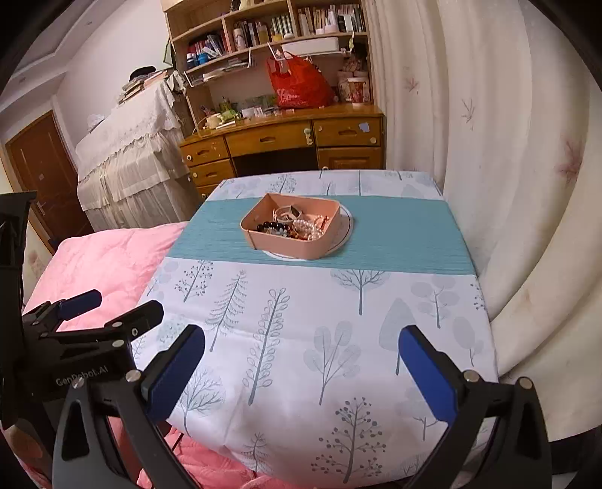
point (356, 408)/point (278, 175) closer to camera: Point (356, 408)
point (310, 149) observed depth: 1.182 m
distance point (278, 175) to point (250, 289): 0.422 m
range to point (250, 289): 0.386 m
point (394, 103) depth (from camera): 0.618 m
